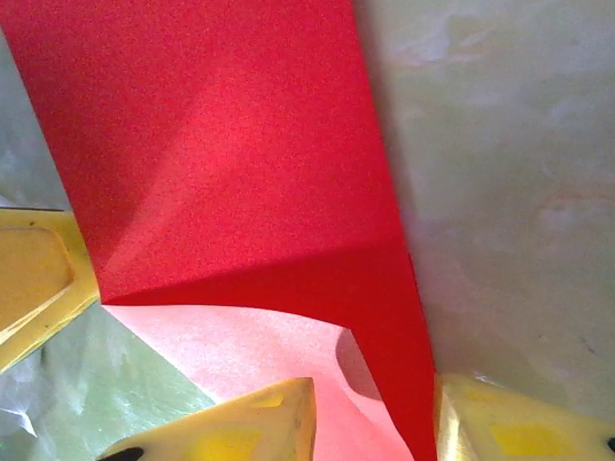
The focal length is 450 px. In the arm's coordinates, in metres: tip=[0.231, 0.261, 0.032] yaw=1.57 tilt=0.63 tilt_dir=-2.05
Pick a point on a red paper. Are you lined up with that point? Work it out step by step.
Red paper: pixel (195, 80)
Spot straight below the gripper: (418, 358)
Gap right in the image ≈ -0.056 m
Gap up in the image ≈ 0.070 m
Image right, in the arm's axes = (cos(yaw), sin(yaw)) = (cos(1.57), sin(1.57)) = (0.001, 1.000)
Image up, in the arm's axes = (-sin(yaw), cos(yaw)) = (-1.000, 0.001)
Move = gap right · image right + gap up · image up = -0.056 · (0.001, 1.000) + 0.070 · (-1.000, 0.001) = (-0.070, -0.056) m
New position = tip + move = (0.231, 0.261) + (-0.070, -0.056) = (0.161, 0.205) m
Distance to move = √((-0.070)² + (-0.056)²) = 0.090 m
Lined up (within 0.02 m)? 0.090 ≥ 0.02, so no
